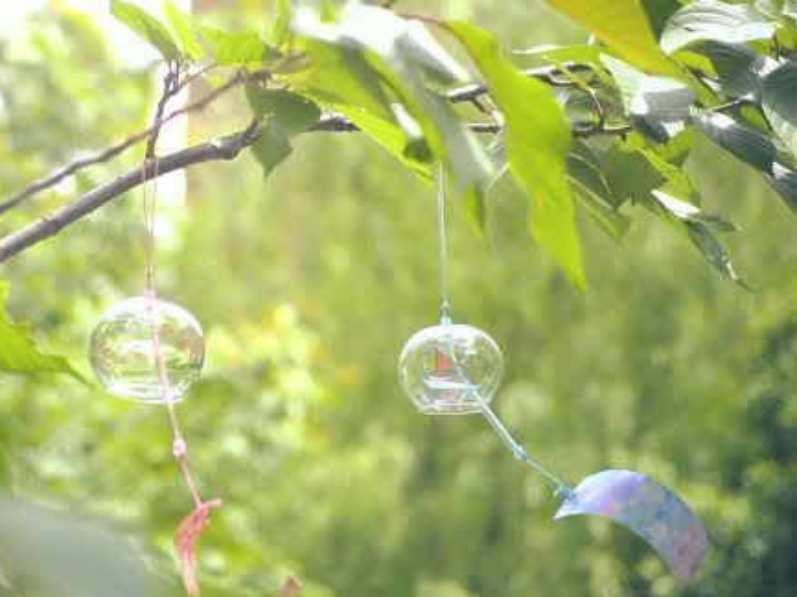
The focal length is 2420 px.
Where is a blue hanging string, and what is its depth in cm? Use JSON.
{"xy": [455, 365], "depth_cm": 204.6}
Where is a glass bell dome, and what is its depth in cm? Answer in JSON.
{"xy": [138, 354], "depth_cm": 184.3}
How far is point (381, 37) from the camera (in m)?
1.147
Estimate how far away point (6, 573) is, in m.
0.929
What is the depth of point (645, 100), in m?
1.369
